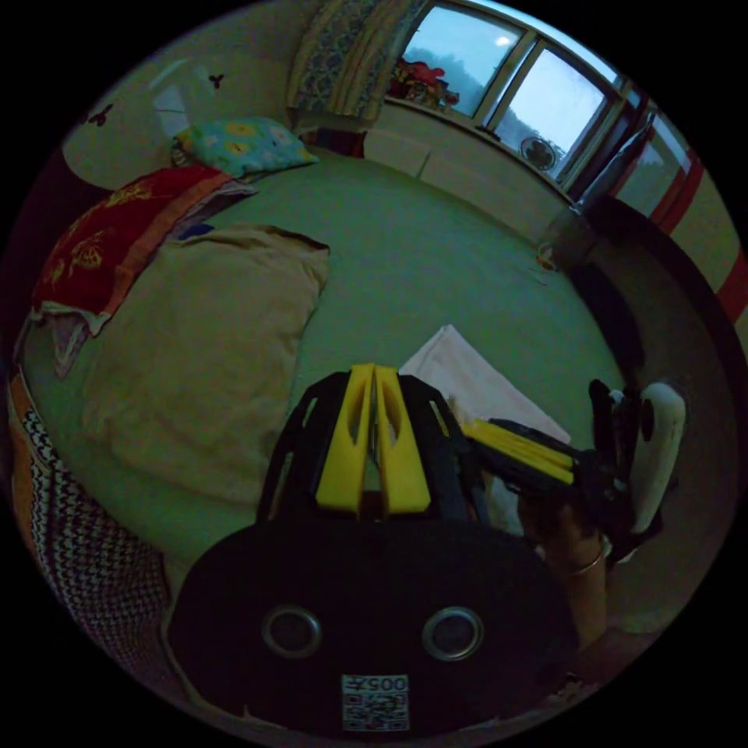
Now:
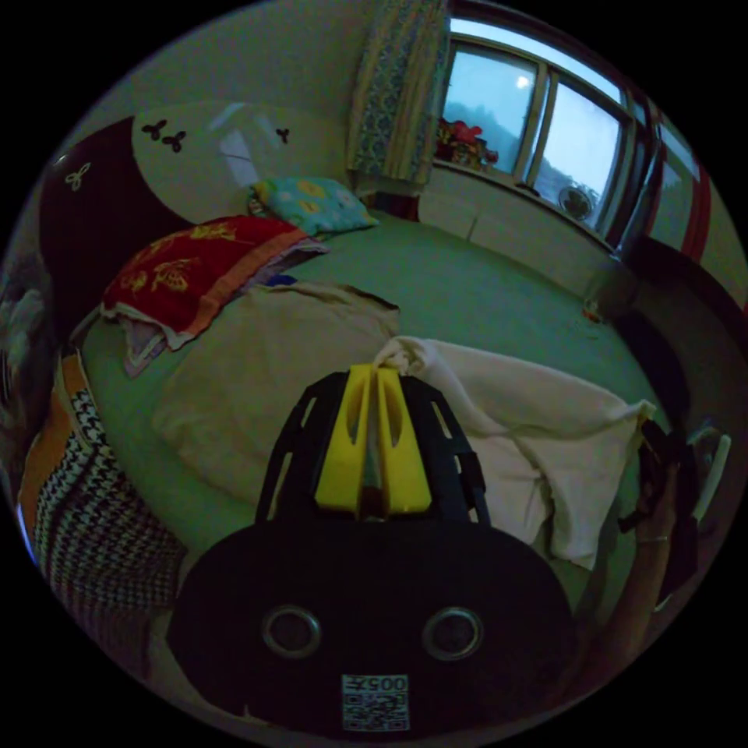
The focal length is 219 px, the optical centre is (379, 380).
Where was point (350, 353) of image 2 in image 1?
[270, 304]
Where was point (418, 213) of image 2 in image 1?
[364, 150]
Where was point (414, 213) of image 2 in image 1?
[358, 149]
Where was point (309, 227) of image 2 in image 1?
[235, 170]
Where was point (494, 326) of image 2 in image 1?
[440, 266]
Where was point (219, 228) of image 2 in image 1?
[135, 188]
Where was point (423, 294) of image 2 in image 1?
[361, 232]
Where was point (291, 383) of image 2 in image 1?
[204, 349]
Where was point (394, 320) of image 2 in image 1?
[322, 262]
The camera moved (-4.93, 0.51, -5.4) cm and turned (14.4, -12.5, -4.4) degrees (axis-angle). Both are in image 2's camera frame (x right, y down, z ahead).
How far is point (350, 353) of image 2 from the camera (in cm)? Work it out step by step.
Same point in image 1: (270, 304)
Lens distortion: too large to triangulate
Depth ≈ 51.1 cm
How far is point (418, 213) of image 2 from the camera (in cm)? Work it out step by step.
Same point in image 1: (364, 150)
Lens distortion: too large to triangulate
Depth ≈ 185.4 cm
